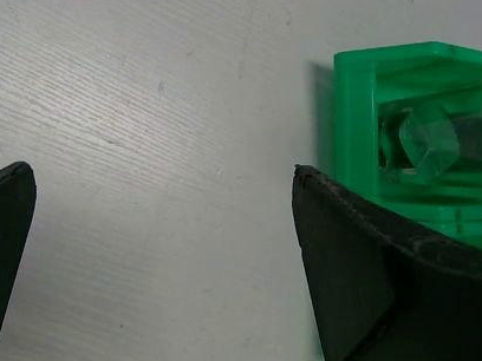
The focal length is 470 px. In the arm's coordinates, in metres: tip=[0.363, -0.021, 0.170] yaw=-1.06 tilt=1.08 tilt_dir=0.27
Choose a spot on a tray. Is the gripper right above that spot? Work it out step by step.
Tray: pixel (424, 89)
Where the gripper would land: (68, 181)
Gap right in the picture ≈ 0.290 m
Gap up in the picture ≈ 0.079 m
Picture right, in the arm's axes = (cos(yaw), sin(yaw)) = (cos(-1.06), sin(-1.06)) = (0.489, -0.872)
Picture up, in the arm's axes = (-sin(yaw), cos(yaw)) = (0.872, 0.489)
Move = gap right × picture right + gap up × picture up = 0.290 × (0.489, -0.872) + 0.079 × (0.872, 0.489) = (0.211, -0.214) m
Target = tip + move = (0.363, -0.021) + (0.211, -0.214) = (0.574, -0.235) m
Length of the move = √(0.211² + (-0.214)²) = 0.301 m
Lined up (within 0.02 m)? 0.301 ≥ 0.02, so no
